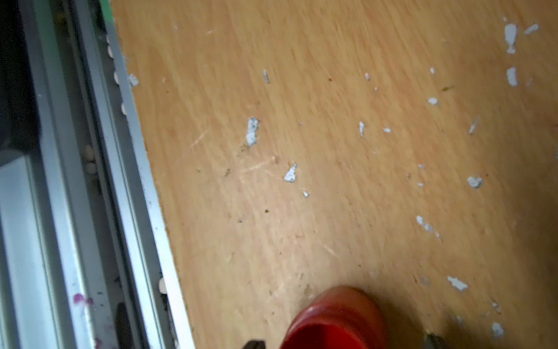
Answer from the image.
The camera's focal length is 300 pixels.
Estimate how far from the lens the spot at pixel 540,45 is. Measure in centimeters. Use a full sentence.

Seen from the camera, the spot at pixel 540,45 lies at a depth of 9.6 centimeters.

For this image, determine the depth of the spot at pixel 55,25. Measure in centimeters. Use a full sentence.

From the viewpoint of this photo, the spot at pixel 55,25 is 19.9 centimeters away.

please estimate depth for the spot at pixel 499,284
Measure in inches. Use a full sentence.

The spot at pixel 499,284 appears at a camera distance of 3.6 inches.

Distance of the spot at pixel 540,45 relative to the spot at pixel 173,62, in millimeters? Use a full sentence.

The straight-line distance between the spot at pixel 173,62 and the spot at pixel 540,45 is 157 millimeters.

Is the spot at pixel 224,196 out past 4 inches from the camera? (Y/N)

Y

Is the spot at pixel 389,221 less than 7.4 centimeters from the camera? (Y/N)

N

